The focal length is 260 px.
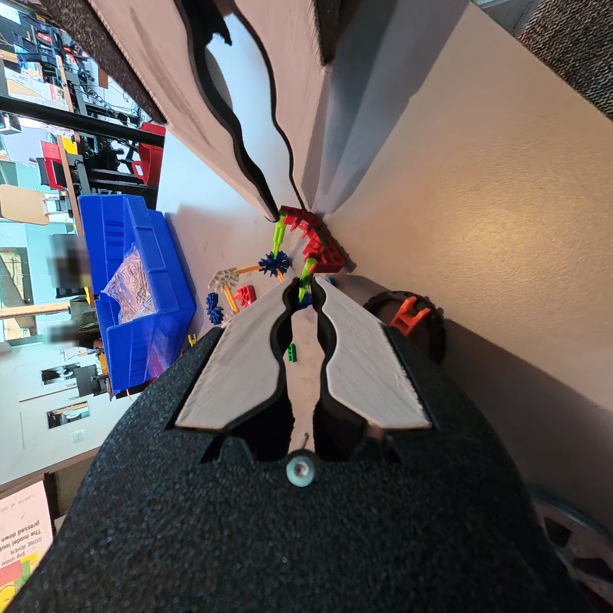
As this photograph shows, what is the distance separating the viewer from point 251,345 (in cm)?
8.7

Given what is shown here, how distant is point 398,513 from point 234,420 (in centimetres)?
4.0

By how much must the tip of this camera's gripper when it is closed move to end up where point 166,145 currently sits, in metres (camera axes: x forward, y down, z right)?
(0.207, -0.209, -0.195)

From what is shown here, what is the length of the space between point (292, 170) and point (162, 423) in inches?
4.35

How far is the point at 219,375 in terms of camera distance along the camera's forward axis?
77 mm

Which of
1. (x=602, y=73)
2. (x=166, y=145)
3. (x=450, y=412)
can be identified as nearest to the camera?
(x=450, y=412)

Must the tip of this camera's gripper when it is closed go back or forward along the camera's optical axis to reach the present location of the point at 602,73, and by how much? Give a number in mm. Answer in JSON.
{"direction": "forward", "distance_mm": 358}

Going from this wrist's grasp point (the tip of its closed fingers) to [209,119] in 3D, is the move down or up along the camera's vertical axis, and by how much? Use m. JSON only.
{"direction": "up", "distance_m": 0.058}

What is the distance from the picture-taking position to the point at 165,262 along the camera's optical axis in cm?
35.6

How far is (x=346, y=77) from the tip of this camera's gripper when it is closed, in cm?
10.6

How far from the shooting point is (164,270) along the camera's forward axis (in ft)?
1.124

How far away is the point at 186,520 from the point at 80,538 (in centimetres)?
2.0

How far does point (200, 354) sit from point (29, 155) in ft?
15.137

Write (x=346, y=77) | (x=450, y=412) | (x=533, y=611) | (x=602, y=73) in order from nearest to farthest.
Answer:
(x=533, y=611) → (x=450, y=412) → (x=346, y=77) → (x=602, y=73)

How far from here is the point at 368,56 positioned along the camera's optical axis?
0.121 metres

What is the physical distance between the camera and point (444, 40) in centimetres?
9.8

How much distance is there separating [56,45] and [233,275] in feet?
19.228

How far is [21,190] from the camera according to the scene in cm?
189.9

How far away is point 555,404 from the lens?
88 millimetres

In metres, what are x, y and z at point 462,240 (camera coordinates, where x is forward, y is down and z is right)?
(0.103, -0.026, 0.062)

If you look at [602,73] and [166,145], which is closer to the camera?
[166,145]

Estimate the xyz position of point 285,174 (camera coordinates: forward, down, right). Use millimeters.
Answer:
(179, -92, -15)

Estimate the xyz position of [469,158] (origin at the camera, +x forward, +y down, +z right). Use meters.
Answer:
(0.097, -0.056, 0.062)

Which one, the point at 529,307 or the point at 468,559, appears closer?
the point at 468,559

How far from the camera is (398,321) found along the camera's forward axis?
0.390 feet

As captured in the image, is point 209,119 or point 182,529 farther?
point 209,119

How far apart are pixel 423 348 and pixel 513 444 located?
1.85 inches
